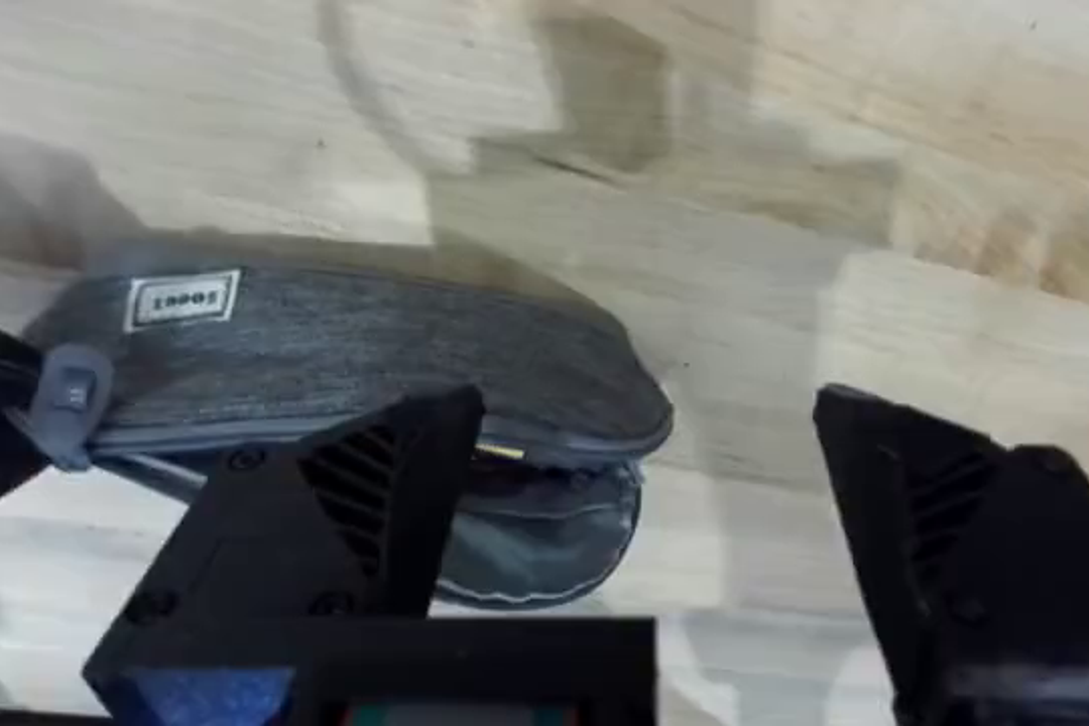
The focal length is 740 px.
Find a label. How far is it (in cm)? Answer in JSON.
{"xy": [194, 299], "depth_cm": 25.4}
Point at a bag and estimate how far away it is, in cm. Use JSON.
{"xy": [257, 349], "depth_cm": 24.1}
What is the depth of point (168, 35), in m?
0.25
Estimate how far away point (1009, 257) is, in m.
0.32
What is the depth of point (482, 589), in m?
0.28
